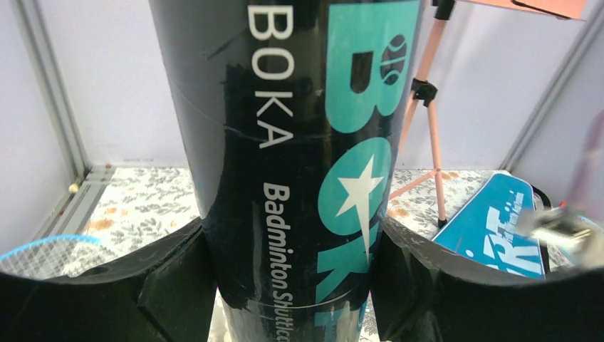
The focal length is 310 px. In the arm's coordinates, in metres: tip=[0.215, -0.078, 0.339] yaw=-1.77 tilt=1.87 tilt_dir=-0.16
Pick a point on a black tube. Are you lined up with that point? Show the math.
Black tube: pixel (299, 164)
Going straight down, the gripper lands: below the image
Offset right in the image ≈ -0.007 m
Offset up in the image ≈ -0.055 m, ignoring height (the point only appears above the landing spot because of the viewpoint)
Image right, in the arm's axes = (cos(yaw), sin(yaw)) = (cos(-1.77), sin(-1.77)) = (-0.198, -0.980)
Image up, in the arm's axes = (-sin(yaw), cos(yaw)) = (0.980, -0.198)
Move = offset right × image right + offset up × image up = -0.007 × (-0.198, -0.980) + (-0.055) × (0.980, -0.198) = (-0.053, 0.018) m
New position = tip + move = (0.215, -0.078) + (-0.053, 0.018) = (0.162, -0.060) m
Length of the move = √((-0.053)² + 0.018²) = 0.056 m
Lined up (within 0.02 m)? 0.056 ≥ 0.02, so no
